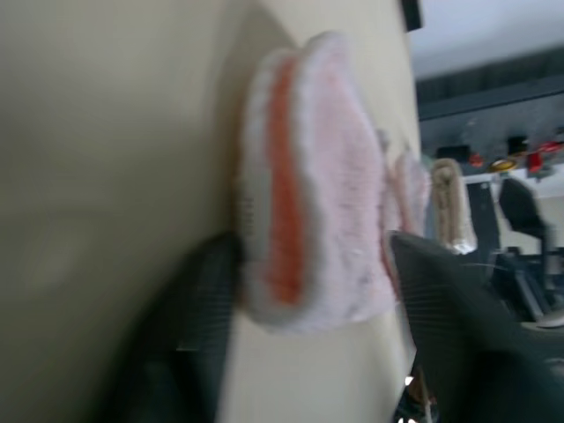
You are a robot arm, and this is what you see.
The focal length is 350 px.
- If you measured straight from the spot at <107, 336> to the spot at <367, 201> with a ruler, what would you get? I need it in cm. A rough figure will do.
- 11cm
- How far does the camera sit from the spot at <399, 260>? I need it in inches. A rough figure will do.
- 4in
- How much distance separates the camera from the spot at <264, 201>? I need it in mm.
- 93mm
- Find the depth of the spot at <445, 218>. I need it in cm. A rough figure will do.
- 54cm
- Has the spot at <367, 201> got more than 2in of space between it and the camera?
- yep
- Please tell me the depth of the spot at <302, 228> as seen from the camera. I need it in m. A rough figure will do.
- 0.09m
